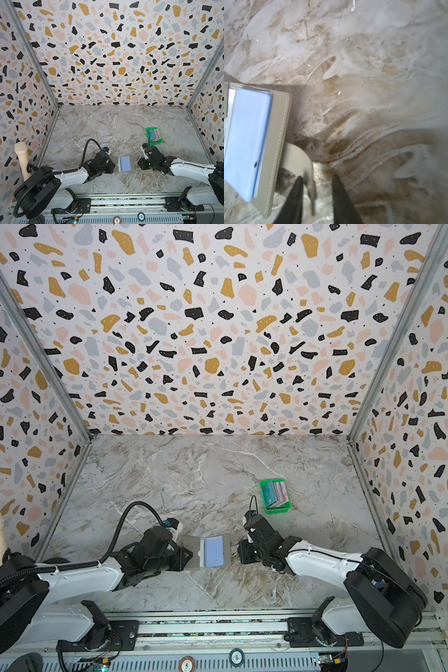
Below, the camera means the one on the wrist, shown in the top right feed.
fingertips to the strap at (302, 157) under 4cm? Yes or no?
yes
